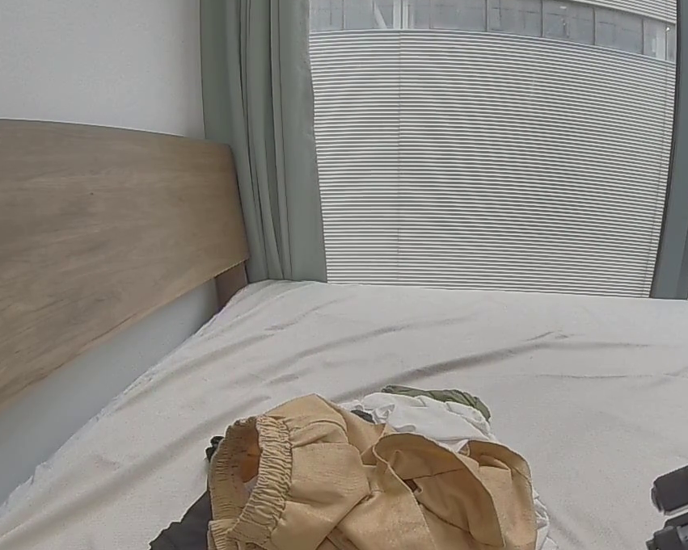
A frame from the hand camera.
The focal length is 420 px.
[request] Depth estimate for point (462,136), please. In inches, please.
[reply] 56.8 in
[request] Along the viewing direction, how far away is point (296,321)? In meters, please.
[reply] 1.049 m
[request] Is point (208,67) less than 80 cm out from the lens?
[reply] Nope
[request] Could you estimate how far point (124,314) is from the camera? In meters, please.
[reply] 0.789 m
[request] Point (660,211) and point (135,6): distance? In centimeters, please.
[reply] 183.7 cm
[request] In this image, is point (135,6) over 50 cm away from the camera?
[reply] Yep
